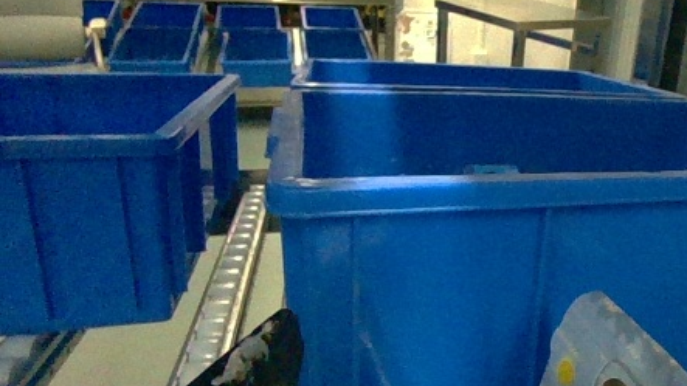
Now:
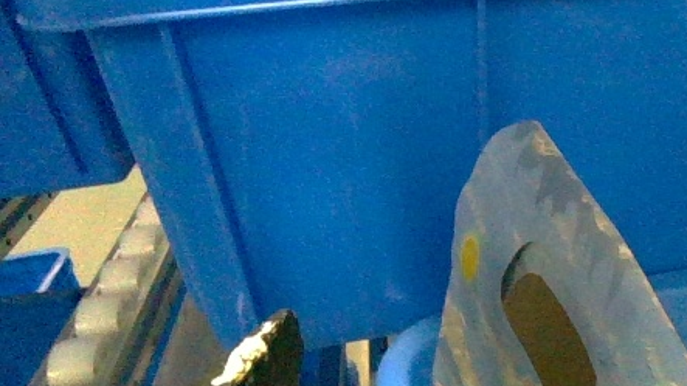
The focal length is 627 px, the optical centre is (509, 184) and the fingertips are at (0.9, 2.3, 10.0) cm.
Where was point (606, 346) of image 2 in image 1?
out of view
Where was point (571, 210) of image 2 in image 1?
[637, 341]
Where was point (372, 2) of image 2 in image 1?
[485, 210]
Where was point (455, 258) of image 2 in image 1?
[550, 374]
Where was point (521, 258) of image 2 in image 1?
[606, 369]
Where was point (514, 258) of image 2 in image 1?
[602, 369]
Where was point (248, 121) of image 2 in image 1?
[387, 284]
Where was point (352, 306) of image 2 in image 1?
out of view
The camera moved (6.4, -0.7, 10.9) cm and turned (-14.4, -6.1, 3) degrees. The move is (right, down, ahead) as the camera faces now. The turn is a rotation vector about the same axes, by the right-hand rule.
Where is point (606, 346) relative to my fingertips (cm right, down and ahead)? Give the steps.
In image 1: out of view, so can't triangulate
Estimated depth ≈ 10.3 cm
Right of the camera = (x − centre x) × depth / focal length = (606 − 509) × 10.3 / 627 = 1.6 cm
Down from the camera = (y − centre y) × depth / focal length = (346 − 184) × 10.3 / 627 = 2.7 cm
From the fingertips = (right, down, depth) − fingertips = (1.6, 2.7, 10.3) − (0.9, 2.3, 10.0) = (0.7, 0.4, 0.3) cm
Would closing now pinch that exact spot? yes
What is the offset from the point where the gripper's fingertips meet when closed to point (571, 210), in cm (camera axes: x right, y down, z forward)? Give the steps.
In image 1: (637, 341)
Lens distortion: small
With the camera's turn undone = (637, 341) rotated by (14.4, 6.1, -3) degrees = (708, 174)
Shift in x = 708 − 571 = 137 px
Pixels from centre = 708 − 509 = 199 px
Depth = (focal length × move right − pixels from centre × move ahead) / shift = (627 × 6.4 − 199 × 10.9) / 137 = (4012.8 − 2169.1) / 137 = 1843.7 / 137 = 13.5 cm
Right of the camera = (x − centre x) × depth / focal length = (571 − 509) × 13.5 / 627 = 1.3 cm
Down from the camera = (y − centre y) × depth / focal length = (210 − 184) × 13.5 / 627 = 0.6 cm
From the fingertips = (right, down, depth) − fingertips = (1.3, 0.6, 13.5) − (0.9, 2.3, 10.0) = (0.4, -1.7, 3.5) cm
Would closing now pinch that exact spot? no
